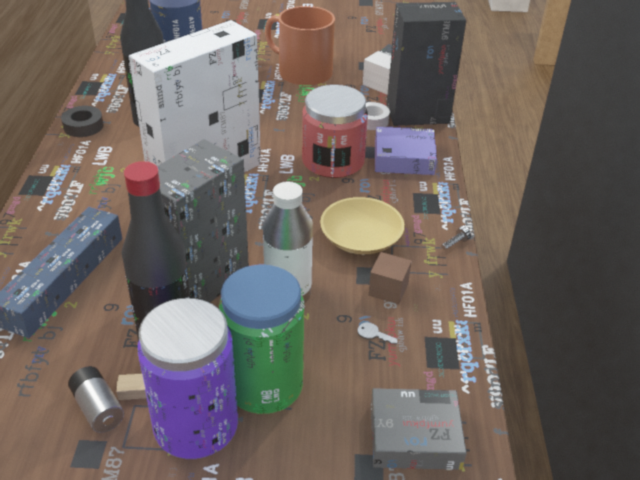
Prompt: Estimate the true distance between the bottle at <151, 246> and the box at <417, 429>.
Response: Roughly 30.3 centimeters.

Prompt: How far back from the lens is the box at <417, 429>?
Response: Roughly 72.5 centimeters.

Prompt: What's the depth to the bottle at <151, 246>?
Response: Roughly 71.3 centimeters.

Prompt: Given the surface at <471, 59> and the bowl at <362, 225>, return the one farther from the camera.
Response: The surface at <471, 59>.

